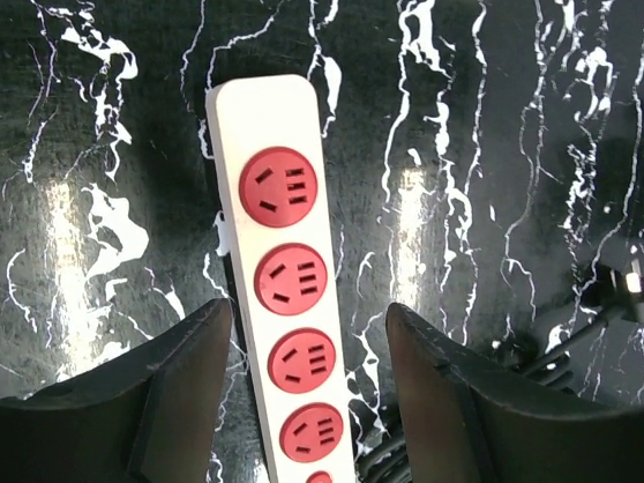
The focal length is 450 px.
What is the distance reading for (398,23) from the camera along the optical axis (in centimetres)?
24.0

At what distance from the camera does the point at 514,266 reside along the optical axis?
0.305m

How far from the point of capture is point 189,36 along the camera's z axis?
20.6 cm

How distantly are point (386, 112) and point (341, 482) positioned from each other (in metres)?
0.213

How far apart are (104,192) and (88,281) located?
4.4cm

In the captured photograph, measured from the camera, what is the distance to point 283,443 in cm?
23.4

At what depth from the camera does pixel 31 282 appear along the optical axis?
20.4cm

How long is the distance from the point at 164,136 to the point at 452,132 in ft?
0.527

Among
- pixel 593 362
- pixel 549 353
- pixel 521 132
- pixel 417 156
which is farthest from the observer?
pixel 593 362

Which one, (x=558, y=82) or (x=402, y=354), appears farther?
(x=558, y=82)

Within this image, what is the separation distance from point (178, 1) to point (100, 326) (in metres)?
0.157

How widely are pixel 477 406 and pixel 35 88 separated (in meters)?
0.208

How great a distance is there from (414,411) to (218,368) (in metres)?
0.057

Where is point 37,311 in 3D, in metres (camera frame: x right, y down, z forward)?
(-0.134, 0.033, 0.207)

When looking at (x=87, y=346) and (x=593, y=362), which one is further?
(x=593, y=362)

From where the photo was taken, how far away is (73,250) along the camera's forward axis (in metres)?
0.207

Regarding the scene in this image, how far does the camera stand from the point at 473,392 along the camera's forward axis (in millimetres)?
78

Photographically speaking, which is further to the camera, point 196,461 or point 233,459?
point 233,459

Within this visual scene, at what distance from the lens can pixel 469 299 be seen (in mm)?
298

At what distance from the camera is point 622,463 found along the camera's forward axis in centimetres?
4.4

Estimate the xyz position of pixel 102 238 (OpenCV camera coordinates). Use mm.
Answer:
(-104, -1, 211)

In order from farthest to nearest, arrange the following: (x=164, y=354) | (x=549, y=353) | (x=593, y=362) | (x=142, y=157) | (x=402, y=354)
(x=593, y=362)
(x=549, y=353)
(x=142, y=157)
(x=402, y=354)
(x=164, y=354)

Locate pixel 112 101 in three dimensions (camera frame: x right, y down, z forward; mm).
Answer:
(-94, -63, 200)
